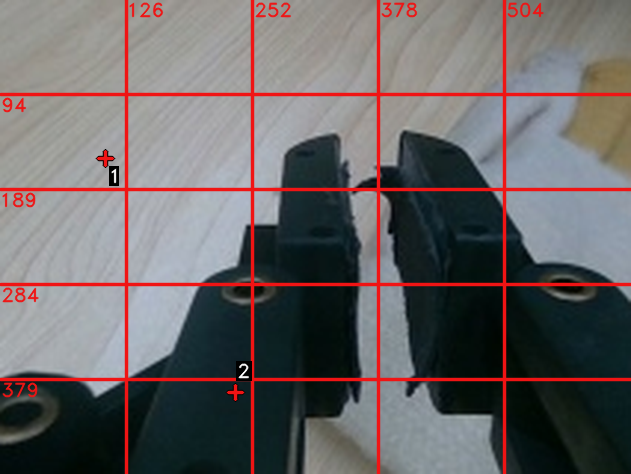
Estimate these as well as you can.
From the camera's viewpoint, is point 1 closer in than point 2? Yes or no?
No.
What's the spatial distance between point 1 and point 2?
Around 20.7 cm.
